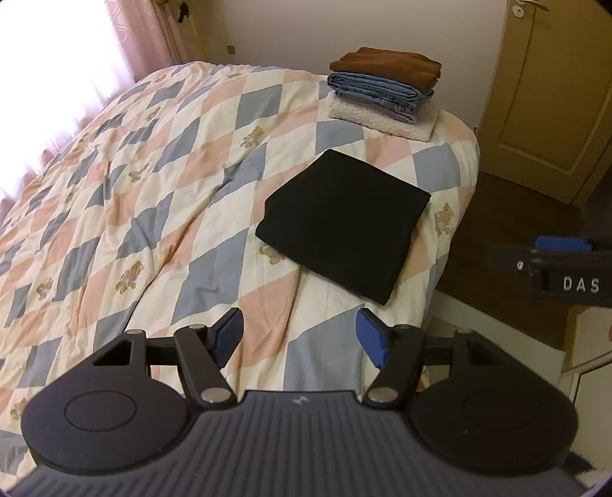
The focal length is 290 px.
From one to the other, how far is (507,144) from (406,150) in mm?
1013

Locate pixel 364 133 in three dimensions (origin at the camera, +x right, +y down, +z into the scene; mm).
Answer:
(159, -285, 678)

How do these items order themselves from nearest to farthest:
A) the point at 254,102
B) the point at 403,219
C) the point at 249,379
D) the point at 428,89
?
the point at 249,379
the point at 403,219
the point at 428,89
the point at 254,102

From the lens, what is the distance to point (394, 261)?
1.426 feet

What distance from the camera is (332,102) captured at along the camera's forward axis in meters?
0.70

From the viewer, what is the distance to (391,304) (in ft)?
1.39

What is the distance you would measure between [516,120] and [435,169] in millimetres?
990

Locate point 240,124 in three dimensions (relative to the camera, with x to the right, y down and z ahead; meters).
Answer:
(-0.170, -0.339, 0.738)

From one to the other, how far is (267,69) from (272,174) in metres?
0.52

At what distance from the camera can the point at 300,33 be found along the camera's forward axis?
59.39 inches

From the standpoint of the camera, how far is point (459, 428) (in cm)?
4.6

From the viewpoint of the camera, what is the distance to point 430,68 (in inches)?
22.39

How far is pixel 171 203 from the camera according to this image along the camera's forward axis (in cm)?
62.3

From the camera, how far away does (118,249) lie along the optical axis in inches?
21.86

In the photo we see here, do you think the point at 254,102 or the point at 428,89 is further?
the point at 254,102

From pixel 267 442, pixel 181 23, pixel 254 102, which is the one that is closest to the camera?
pixel 267 442

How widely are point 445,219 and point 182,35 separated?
2.19 meters

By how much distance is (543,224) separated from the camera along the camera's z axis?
3.735 feet

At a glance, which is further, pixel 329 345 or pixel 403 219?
pixel 403 219

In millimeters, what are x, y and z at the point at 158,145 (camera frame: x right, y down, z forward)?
(-446, -314, 775)

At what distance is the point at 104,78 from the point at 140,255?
64.46 inches

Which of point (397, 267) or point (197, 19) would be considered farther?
point (197, 19)

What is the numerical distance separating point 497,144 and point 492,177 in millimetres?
225
